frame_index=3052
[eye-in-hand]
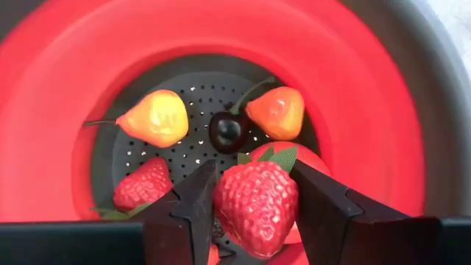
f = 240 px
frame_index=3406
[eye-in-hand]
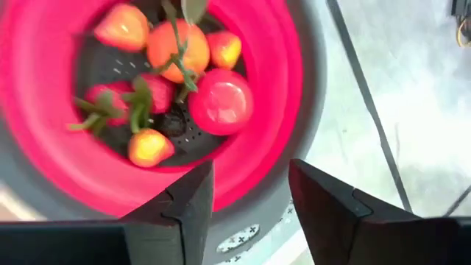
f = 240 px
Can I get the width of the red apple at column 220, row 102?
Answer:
1.9 inches
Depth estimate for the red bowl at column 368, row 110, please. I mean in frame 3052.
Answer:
4.5 inches
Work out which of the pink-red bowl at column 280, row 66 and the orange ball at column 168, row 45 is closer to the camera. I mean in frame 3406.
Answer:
the orange ball
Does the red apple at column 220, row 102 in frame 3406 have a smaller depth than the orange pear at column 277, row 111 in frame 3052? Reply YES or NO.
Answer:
NO
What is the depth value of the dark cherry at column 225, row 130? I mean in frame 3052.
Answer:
5.3 inches
